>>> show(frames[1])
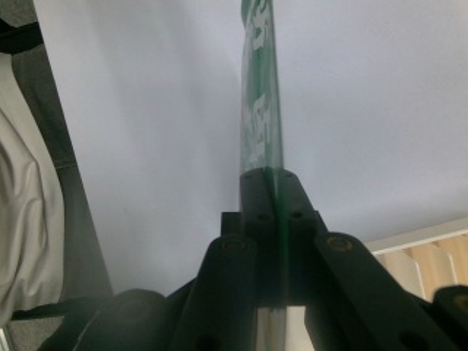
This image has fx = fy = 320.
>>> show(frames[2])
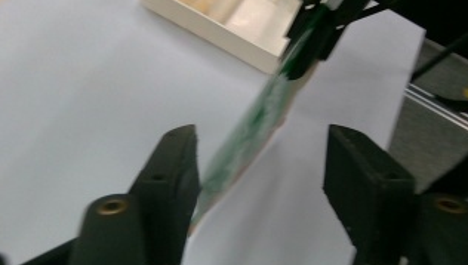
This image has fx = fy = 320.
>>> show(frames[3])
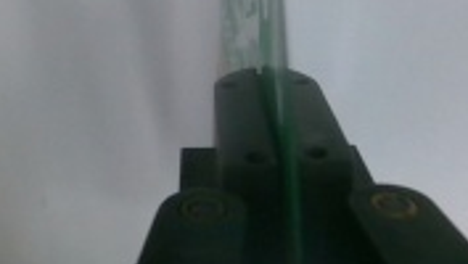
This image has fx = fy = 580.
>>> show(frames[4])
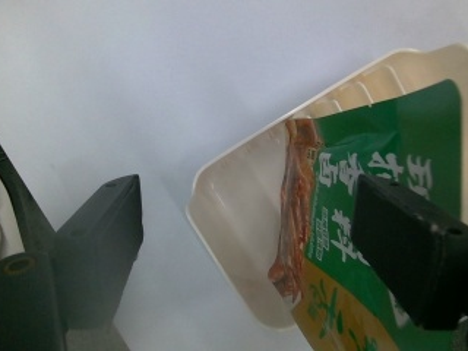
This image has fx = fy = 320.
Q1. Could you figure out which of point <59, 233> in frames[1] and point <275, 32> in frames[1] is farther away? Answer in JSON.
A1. {"answer": "point <59, 233> in frames[1]"}

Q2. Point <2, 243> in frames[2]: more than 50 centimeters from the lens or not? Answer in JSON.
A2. {"answer": false}

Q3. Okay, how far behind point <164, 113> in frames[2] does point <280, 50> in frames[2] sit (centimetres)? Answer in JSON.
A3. {"answer_cm": 6.9}

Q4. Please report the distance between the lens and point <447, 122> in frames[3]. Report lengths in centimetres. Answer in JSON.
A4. {"answer_cm": 28.4}

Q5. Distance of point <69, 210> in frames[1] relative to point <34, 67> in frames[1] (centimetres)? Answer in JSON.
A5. {"answer_cm": 20.3}

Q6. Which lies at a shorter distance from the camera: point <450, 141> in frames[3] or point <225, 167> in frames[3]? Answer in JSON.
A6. {"answer": "point <225, 167> in frames[3]"}

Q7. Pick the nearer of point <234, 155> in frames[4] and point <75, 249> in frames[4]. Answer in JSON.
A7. {"answer": "point <75, 249> in frames[4]"}

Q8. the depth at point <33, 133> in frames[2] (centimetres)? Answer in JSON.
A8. {"answer_cm": 32.2}

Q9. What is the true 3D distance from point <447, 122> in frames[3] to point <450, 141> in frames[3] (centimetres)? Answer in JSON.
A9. {"answer_cm": 0.9}

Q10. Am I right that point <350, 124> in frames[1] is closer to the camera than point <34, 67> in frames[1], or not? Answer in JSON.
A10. {"answer": true}

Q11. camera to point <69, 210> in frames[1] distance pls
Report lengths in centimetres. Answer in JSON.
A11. {"answer_cm": 44.2}

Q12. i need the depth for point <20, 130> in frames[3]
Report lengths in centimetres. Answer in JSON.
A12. {"answer_cm": 29.9}

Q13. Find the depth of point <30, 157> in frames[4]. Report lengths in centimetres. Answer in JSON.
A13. {"answer_cm": 32.2}

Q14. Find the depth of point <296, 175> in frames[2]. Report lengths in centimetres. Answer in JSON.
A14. {"answer_cm": 36.7}

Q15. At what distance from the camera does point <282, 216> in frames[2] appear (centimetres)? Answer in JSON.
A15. {"answer_cm": 34.4}

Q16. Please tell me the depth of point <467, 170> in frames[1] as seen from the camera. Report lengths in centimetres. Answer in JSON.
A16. {"answer_cm": 28.2}

